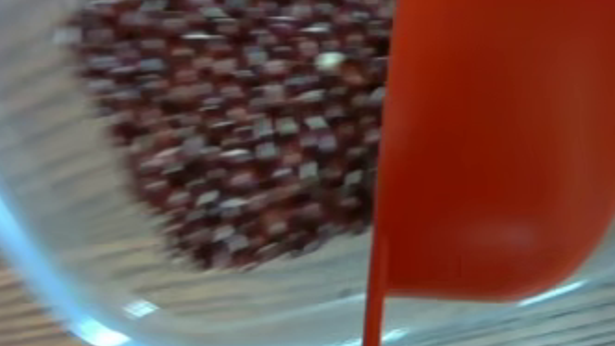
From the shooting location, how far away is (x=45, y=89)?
0.215 metres

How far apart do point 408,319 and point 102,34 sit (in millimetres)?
140

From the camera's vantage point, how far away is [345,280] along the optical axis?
0.720ft

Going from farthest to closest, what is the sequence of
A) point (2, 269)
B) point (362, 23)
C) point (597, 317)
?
point (2, 269) → point (597, 317) → point (362, 23)

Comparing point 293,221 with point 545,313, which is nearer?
point 293,221

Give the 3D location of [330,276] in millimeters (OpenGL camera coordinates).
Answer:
(9, -38, -220)

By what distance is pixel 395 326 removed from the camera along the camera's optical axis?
0.223 metres

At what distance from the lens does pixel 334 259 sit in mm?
217

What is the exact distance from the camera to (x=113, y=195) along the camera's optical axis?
8.87 inches

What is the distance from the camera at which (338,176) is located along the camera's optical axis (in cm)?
16.4

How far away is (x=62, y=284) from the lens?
0.247 metres

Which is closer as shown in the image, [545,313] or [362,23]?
[362,23]

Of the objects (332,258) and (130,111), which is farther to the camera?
(332,258)

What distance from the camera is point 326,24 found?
164 millimetres

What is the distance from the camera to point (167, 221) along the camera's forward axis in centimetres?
17.7

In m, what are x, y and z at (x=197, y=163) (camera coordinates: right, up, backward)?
(-0.030, 0.002, -0.171)

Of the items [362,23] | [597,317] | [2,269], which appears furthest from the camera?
[2,269]

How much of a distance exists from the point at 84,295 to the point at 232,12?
0.140 metres

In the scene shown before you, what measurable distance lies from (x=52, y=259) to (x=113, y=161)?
0.176 feet

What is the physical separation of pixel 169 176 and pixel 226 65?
0.114 ft

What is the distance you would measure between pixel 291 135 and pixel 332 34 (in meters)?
0.029

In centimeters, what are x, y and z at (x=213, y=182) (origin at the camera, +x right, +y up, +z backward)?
(-2.5, -0.3, -17.1)

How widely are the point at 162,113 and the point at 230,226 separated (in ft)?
0.118
